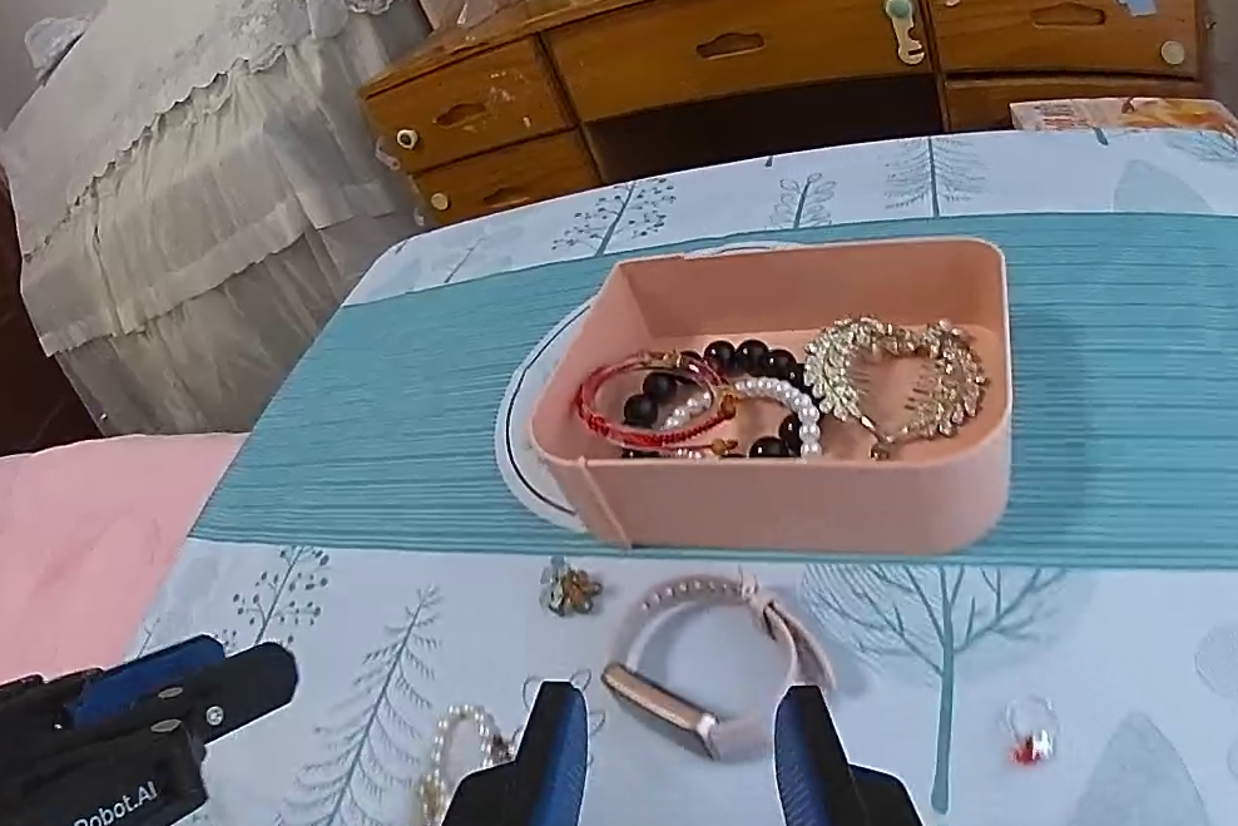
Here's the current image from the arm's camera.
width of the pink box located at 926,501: 18.0 cm.
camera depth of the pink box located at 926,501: 22.2 cm.
